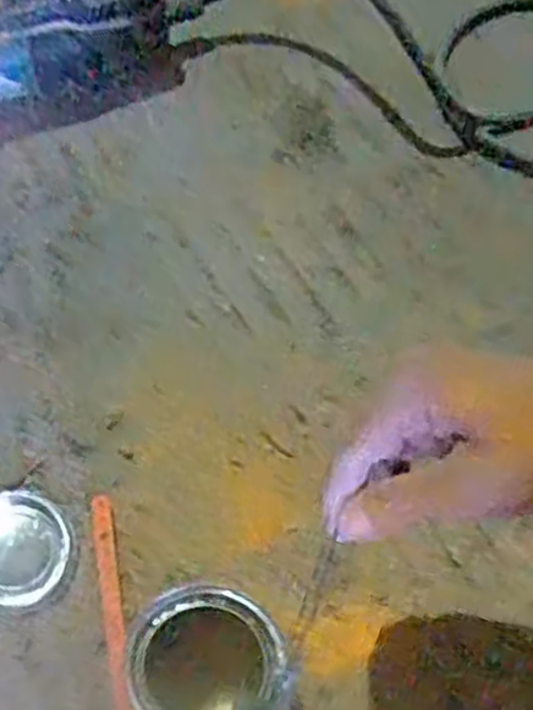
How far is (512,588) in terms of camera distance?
540 millimetres

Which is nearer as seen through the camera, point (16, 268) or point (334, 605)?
point (334, 605)

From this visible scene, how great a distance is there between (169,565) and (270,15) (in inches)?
15.98

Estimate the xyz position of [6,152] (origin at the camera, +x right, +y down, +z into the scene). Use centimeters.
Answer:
(-19.2, -14.7, 65.6)

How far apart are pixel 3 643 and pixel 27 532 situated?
72mm

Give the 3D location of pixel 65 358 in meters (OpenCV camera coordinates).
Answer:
(-0.143, 0.003, 0.613)

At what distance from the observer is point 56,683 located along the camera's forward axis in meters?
0.505

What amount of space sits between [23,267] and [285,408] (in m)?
0.221

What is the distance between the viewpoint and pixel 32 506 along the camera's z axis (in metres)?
0.544

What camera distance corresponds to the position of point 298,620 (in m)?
0.530

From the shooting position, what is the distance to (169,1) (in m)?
0.676

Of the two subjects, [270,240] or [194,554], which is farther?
[270,240]

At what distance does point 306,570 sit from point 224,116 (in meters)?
0.348

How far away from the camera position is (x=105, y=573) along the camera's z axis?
1.744ft

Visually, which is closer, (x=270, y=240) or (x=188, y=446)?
(x=188, y=446)

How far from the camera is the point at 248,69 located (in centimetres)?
68.4

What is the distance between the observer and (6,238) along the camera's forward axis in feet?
2.106

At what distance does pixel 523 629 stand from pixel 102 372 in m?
0.325

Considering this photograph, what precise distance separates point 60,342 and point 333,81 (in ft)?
0.900

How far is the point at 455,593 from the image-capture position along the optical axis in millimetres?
540

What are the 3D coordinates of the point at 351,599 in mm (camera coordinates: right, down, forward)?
(54, 154, 538)
